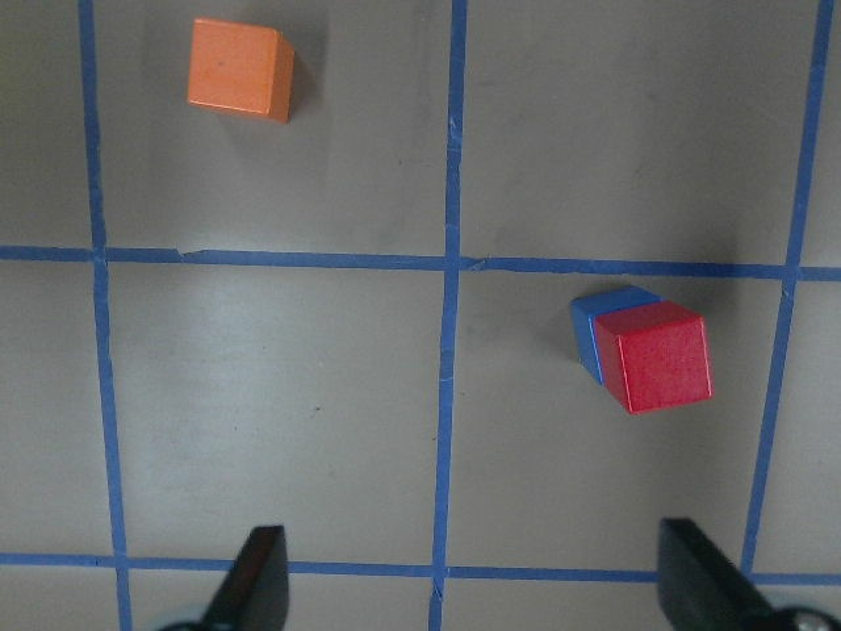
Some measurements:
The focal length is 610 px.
| in-plane offset from the gripper axis to the blue block seen at (588, 308) | Right: 95 millimetres and up: 36 millimetres |
| TCP lateral offset to the red block seen at (652, 345) | Right: 115 millimetres |
| forward fingertip travel left to the blue block seen at (588, 308) | 246 millimetres |
